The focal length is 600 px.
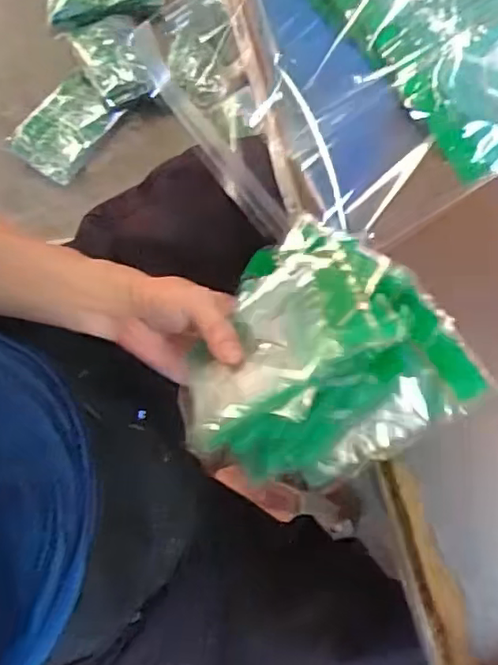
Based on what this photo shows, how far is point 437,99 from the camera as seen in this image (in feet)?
1.60

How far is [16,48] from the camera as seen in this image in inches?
52.03

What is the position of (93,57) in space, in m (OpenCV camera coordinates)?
(-0.344, -0.608, 1.263)

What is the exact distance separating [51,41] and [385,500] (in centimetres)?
127.1

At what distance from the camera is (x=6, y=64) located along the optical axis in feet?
4.32

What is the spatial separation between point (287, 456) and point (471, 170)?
0.909 ft

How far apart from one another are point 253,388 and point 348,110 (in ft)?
0.86

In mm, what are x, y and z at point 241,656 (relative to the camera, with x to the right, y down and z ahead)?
(-8, 298, 609)

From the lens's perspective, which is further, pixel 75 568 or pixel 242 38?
pixel 242 38

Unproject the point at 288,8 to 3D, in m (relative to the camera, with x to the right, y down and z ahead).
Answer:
(0.036, -0.288, 0.508)

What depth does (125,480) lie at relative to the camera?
0.55 meters

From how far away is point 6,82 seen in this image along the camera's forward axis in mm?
1309

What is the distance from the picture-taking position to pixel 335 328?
381 millimetres

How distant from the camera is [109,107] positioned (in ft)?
4.07

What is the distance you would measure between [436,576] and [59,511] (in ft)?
0.87

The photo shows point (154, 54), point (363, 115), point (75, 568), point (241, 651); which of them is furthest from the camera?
point (154, 54)

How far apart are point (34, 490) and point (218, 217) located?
26.8 centimetres

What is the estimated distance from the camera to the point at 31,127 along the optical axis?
1.23 metres

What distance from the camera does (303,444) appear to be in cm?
40.5

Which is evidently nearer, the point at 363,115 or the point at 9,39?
the point at 363,115

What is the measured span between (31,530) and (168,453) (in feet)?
0.62

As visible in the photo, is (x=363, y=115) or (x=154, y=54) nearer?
(x=363, y=115)

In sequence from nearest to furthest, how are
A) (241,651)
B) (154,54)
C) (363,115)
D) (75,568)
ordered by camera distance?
1. (75,568)
2. (363,115)
3. (241,651)
4. (154,54)
